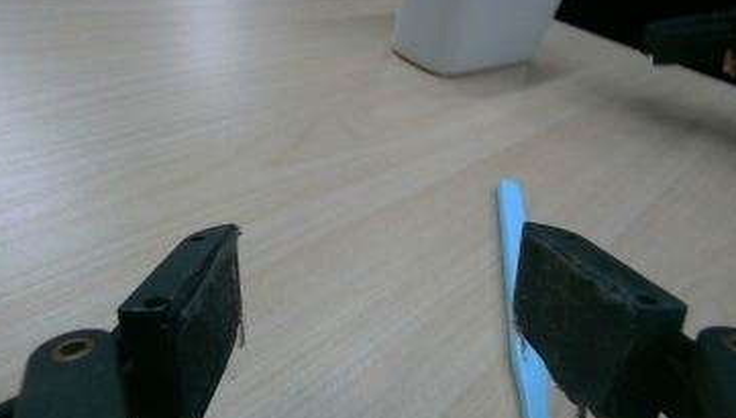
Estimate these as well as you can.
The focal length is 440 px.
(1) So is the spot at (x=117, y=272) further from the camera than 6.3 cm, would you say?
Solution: Yes.
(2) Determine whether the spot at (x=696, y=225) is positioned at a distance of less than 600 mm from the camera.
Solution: Yes.
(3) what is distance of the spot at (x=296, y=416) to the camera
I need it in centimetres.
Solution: 12.6
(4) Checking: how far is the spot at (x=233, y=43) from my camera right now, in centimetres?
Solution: 33.4
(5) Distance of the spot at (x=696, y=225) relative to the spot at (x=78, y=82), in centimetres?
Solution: 36.2
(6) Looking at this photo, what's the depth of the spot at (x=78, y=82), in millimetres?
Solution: 245
